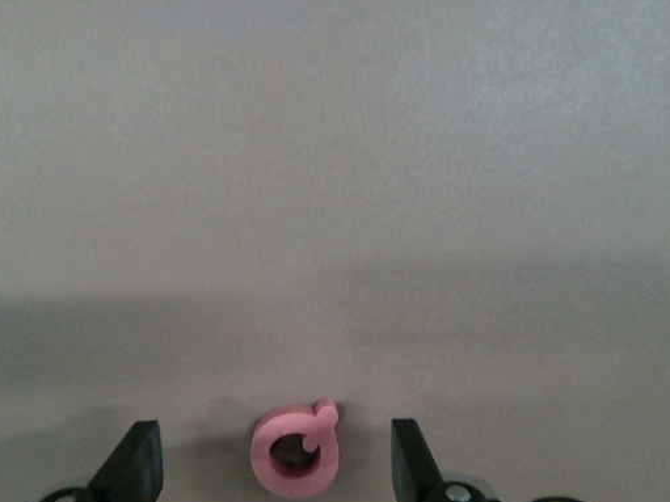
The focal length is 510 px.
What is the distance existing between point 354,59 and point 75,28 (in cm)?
9.8

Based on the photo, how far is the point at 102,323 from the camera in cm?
18.2

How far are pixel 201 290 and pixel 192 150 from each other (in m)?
0.05

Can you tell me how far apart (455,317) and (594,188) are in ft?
0.22

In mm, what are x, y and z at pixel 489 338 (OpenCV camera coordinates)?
(57, 32, 190)

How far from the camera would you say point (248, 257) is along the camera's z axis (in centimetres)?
18.2

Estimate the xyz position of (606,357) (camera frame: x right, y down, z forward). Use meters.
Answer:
(0.101, 0.040, 0.193)

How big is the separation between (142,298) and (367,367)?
87mm

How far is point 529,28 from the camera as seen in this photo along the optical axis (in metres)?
0.18

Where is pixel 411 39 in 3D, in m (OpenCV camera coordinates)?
(0.026, -0.073, 0.177)

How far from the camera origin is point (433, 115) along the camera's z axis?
0.18 m

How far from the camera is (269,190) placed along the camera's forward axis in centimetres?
18.0

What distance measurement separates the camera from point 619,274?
18.9 cm

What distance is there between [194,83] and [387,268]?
0.310 feet

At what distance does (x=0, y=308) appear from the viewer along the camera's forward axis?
180 millimetres

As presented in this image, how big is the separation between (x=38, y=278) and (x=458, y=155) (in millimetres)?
158

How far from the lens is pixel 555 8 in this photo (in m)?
0.18

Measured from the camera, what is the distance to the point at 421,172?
0.18m
